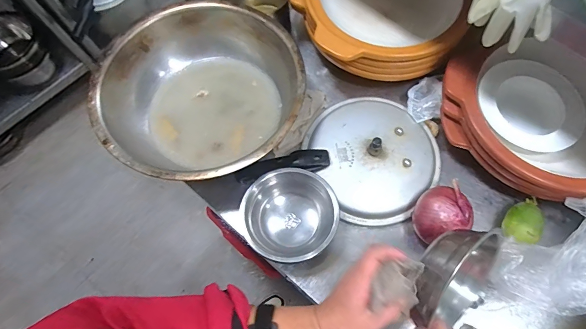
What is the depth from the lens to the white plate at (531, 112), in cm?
67.4
